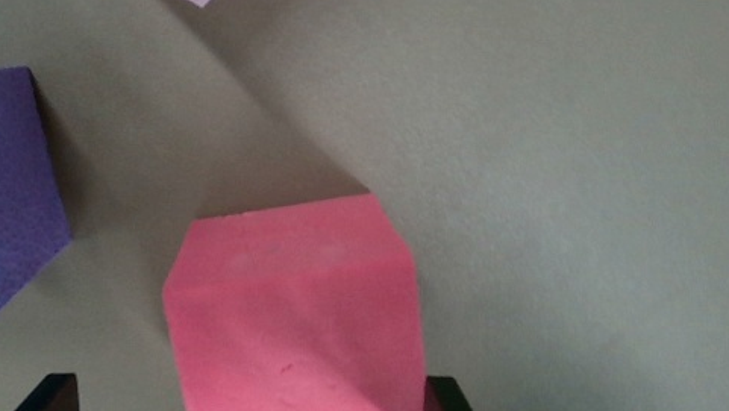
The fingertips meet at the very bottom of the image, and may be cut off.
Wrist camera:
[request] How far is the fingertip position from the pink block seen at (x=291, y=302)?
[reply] 47mm
